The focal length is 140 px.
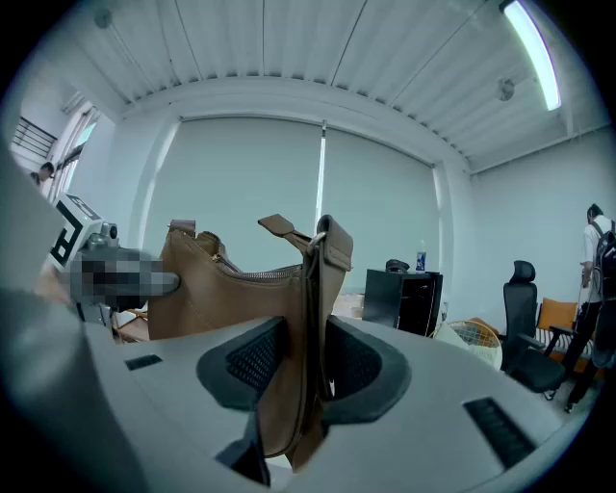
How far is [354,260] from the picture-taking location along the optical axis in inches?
53.39

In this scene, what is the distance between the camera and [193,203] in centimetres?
111.7

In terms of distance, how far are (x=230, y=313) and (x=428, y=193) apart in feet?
8.376

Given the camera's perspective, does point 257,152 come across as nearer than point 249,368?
No

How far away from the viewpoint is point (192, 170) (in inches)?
44.01

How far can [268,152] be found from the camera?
1.274m

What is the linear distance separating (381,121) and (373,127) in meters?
0.123

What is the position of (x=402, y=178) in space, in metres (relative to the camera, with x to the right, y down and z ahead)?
(1.238, -0.823, 1.584)

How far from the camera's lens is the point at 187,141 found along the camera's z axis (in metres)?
1.101

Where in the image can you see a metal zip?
[255,274]

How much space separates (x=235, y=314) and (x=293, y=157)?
1508 mm

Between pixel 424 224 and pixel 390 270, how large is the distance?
123.9cm

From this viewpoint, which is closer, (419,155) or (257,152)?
(257,152)

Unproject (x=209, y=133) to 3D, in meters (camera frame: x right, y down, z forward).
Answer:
(-1.039, -1.162, 1.152)

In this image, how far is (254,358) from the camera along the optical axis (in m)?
0.068

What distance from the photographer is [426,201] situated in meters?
1.661

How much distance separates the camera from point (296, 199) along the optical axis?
1302 mm
